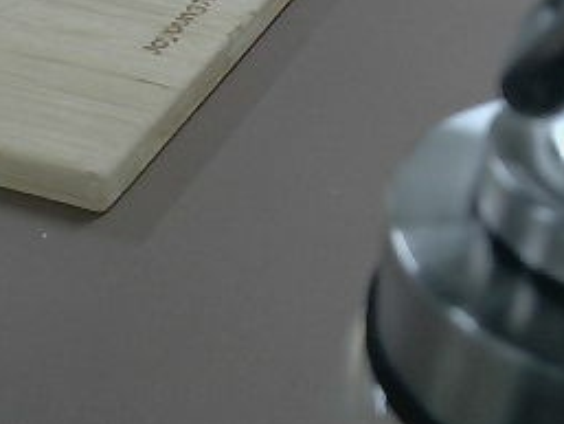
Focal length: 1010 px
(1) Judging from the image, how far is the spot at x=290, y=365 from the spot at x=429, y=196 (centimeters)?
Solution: 21.6 centimeters.
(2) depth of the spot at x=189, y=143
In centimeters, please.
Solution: 40.5 centimeters.
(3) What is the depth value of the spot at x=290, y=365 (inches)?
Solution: 12.1 inches.
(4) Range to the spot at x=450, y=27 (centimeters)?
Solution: 48.9 centimeters.
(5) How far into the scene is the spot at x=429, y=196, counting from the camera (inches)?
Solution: 3.9 inches.
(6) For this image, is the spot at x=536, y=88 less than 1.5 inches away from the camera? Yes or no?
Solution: No.
